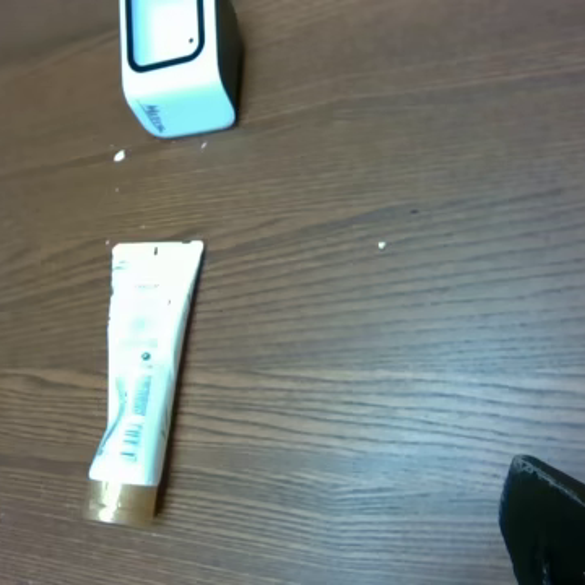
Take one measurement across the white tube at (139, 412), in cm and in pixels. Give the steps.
Real size ≈ 21.4 cm
Edge pixels: (128, 524), (158, 243)
Size in the image = √((158 - 128)² + (524 - 243)²) = 283 px
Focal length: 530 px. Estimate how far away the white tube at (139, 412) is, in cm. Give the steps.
Distance = focal length · real size / size in the image = 530 · 21.4 / 283 = 40.1 cm
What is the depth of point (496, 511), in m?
0.30
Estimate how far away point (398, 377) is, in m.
0.34
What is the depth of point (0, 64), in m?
0.63
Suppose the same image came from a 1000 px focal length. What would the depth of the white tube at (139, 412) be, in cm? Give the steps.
Distance = focal length · real size / size in the image = 1000 · 21.4 / 283 = 75.6 cm
